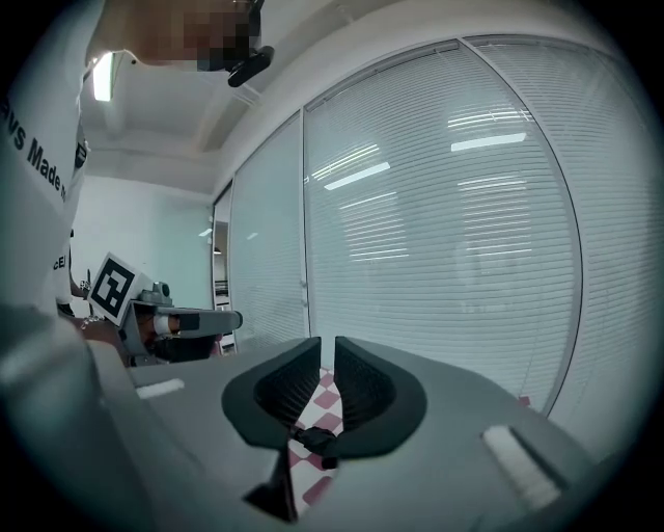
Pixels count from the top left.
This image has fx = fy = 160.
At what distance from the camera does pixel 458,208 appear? Pixel 458,208 sits about 41.9 cm away.
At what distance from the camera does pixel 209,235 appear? Pixel 209,235 sits about 209.2 cm away.
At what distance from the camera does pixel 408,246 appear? Pixel 408,246 sits about 51.8 cm away.
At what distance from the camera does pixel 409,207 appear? Pixel 409,207 sits about 51.5 cm away.
